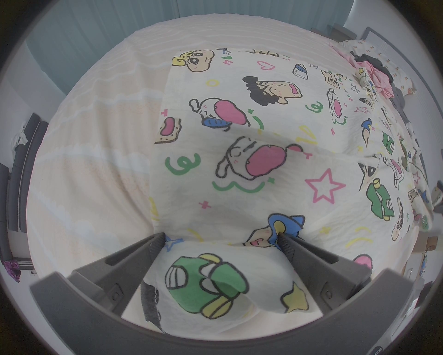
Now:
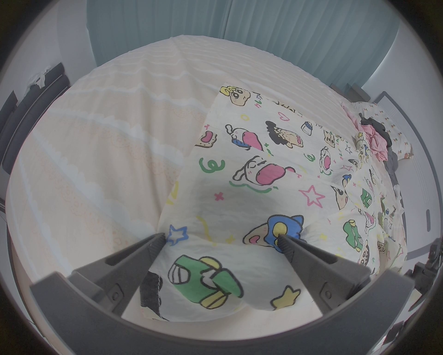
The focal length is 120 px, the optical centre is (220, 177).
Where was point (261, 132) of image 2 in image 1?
[240, 94]
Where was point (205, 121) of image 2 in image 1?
[161, 107]
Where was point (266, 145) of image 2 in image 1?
[250, 111]
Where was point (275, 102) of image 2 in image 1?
[250, 51]
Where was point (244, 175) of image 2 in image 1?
[229, 166]
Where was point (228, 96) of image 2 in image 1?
[184, 65]
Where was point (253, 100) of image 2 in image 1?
[220, 58]
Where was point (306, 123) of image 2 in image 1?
[297, 66]
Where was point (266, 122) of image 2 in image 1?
[244, 78]
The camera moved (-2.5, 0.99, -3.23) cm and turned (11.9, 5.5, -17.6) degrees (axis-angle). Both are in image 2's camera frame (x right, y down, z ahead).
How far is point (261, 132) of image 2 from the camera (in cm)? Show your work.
Same point in image 1: (240, 94)
Lens distortion: too large to triangulate
Depth by eye ≈ 14.2 cm
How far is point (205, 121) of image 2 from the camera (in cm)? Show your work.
Same point in image 1: (161, 107)
Lens distortion: too large to triangulate
Depth by eye ≈ 13.5 cm
